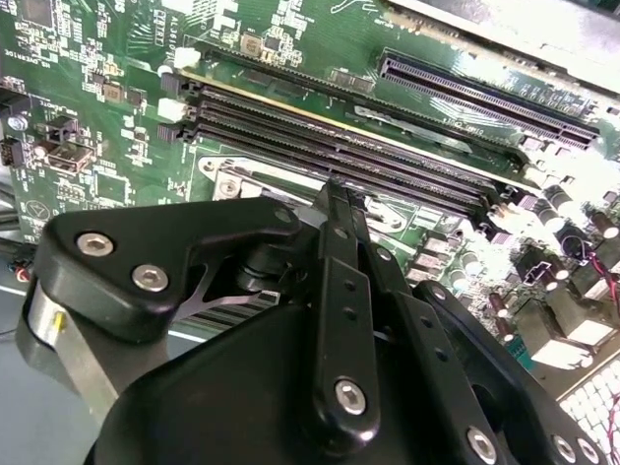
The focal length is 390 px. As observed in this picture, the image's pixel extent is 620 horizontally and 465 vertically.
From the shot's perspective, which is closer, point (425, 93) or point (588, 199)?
point (425, 93)

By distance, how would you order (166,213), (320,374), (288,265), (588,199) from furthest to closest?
(588,199)
(288,265)
(166,213)
(320,374)

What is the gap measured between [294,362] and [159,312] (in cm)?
2.6

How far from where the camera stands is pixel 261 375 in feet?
0.22

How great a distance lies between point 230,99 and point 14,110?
93 millimetres

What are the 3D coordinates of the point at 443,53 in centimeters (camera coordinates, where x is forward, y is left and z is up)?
(14.6, -5.0, 6.7)

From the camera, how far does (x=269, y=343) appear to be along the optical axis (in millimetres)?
75

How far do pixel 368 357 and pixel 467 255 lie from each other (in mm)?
145

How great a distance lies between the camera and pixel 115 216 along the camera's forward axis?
0.08m

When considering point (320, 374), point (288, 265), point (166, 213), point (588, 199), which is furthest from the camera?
point (588, 199)

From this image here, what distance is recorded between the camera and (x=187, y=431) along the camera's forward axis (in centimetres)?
5.4

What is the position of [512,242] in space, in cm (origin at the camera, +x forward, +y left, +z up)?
(19.5, -10.1, -0.5)

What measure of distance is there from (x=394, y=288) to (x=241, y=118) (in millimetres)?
98

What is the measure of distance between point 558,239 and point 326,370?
0.17 meters

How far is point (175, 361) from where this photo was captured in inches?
2.54

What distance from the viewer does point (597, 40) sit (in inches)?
3.14

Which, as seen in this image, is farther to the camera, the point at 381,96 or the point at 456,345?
the point at 381,96

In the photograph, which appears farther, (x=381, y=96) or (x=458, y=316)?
(x=381, y=96)

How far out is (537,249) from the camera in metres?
0.19

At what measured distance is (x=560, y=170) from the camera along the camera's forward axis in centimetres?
17.1

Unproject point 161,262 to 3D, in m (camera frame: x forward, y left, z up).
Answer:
(0.076, 0.029, -0.006)

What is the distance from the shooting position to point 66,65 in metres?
0.16

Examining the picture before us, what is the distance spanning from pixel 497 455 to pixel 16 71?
0.21m
